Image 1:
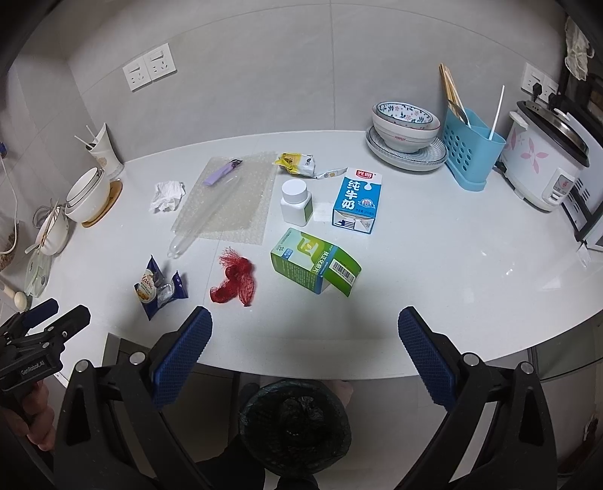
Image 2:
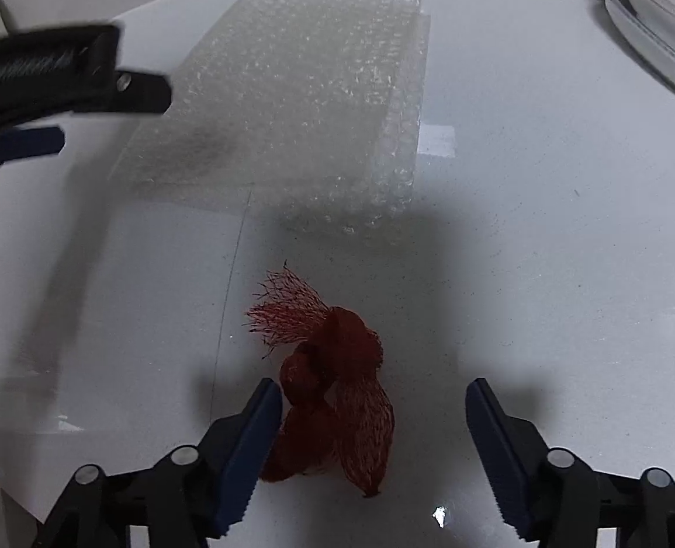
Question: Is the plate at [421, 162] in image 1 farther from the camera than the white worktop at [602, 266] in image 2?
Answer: yes

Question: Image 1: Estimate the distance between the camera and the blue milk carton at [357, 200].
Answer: ~33.7 cm

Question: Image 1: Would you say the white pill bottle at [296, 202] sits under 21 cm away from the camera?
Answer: no

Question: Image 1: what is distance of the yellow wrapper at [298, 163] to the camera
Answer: ~45.0 cm

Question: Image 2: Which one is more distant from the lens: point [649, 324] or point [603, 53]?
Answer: point [603, 53]

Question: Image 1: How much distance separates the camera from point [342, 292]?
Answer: ~28.1 cm

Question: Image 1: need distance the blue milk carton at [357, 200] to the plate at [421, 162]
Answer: ~17.8 cm

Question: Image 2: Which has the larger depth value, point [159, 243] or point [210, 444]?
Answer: point [159, 243]

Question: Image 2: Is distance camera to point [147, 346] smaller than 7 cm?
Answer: no

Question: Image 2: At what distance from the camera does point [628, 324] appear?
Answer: ~12.9 cm

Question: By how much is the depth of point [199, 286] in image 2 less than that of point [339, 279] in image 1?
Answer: 11.3 cm

